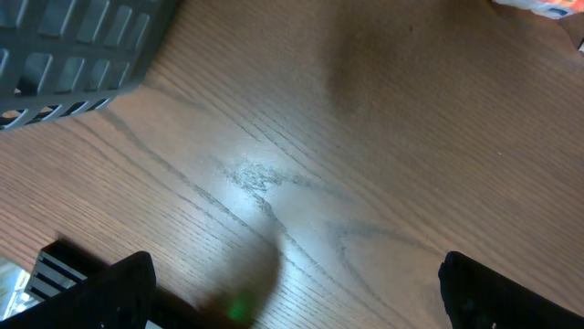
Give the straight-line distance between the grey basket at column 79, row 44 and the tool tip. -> I estimate 16 centimetres.
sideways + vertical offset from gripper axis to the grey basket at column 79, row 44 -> The gripper should go 11 centimetres left and 6 centimetres up.
